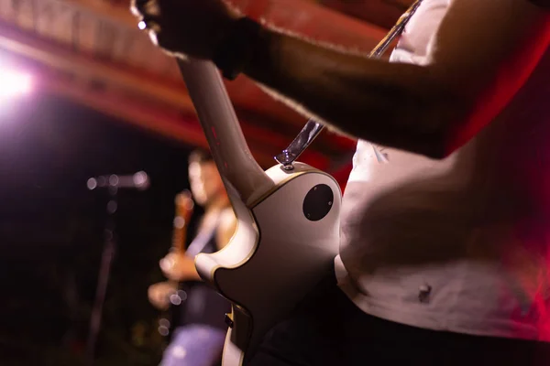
Measured from the camera, the microphone is 7.4 feet away.
The longest measurement of the microphone is around 0.6 feet.
